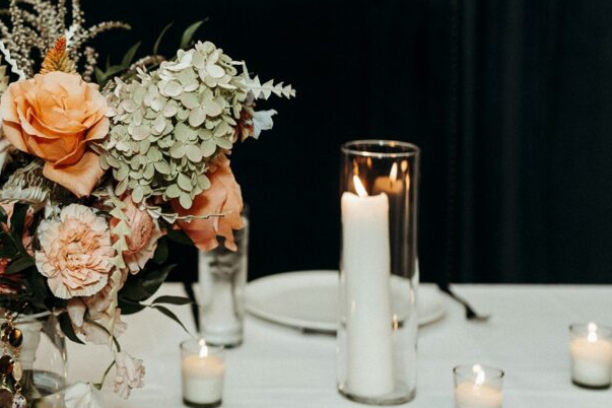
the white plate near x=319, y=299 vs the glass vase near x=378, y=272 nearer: glass vase
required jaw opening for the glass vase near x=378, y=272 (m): 0.07
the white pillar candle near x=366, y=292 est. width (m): 0.04
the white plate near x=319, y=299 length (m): 0.24
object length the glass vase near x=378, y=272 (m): 0.25
